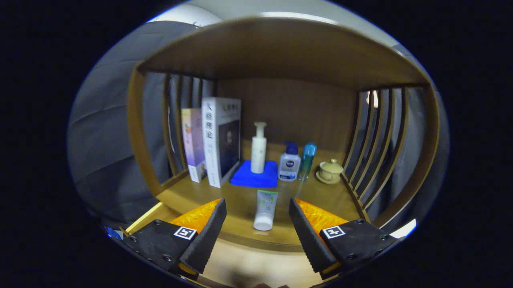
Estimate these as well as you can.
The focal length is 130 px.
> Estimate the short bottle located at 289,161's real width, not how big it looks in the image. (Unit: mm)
60 mm wide.
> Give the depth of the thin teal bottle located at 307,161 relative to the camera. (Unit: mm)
Looks like 358 mm.
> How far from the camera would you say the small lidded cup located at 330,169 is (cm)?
Its depth is about 35.5 cm.
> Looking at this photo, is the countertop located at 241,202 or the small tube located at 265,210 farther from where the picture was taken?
The farther one is the countertop.
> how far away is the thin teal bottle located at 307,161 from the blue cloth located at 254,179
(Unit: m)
About 0.163 m apart.
